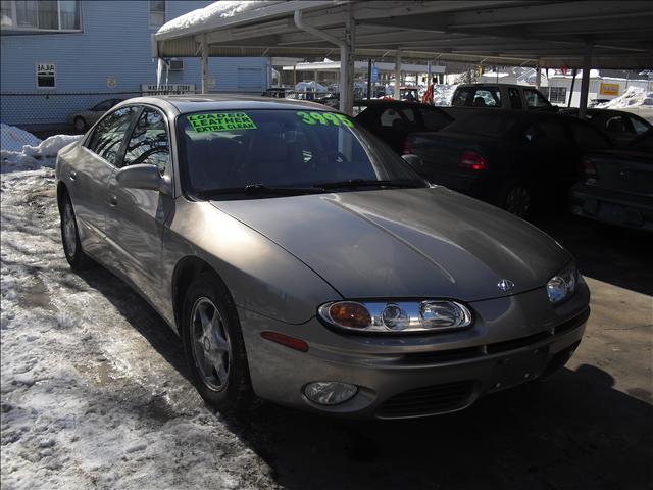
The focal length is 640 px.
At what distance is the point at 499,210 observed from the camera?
12.7ft

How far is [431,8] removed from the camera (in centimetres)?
730

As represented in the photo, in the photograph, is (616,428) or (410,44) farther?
(410,44)

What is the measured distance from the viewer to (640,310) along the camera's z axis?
5051 millimetres

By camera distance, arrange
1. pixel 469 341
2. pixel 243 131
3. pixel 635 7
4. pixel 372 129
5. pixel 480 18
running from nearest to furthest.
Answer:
pixel 469 341 < pixel 243 131 < pixel 635 7 < pixel 480 18 < pixel 372 129

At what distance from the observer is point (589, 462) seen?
9.66ft

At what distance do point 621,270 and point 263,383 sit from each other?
15.2 feet

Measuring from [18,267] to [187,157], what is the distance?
289cm

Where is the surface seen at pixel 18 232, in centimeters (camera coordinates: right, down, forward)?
(-342, -14, 709)

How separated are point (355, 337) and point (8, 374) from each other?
7.03 feet

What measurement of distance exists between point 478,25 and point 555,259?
7.00 m

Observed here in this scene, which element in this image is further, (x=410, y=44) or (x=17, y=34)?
(x=17, y=34)

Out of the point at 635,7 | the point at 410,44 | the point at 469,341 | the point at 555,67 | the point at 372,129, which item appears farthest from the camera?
the point at 555,67

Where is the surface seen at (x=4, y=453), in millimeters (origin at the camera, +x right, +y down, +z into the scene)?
(-1430, 927, 2832)

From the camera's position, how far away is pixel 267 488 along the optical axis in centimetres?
267

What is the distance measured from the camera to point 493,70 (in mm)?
36844

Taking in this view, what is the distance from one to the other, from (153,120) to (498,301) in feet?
8.51

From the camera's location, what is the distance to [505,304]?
278 cm

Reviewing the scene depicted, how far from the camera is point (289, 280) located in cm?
271

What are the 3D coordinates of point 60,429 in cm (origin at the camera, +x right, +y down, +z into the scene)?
(-126, 88, 303)

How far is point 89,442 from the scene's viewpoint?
9.61ft

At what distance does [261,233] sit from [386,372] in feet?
2.94
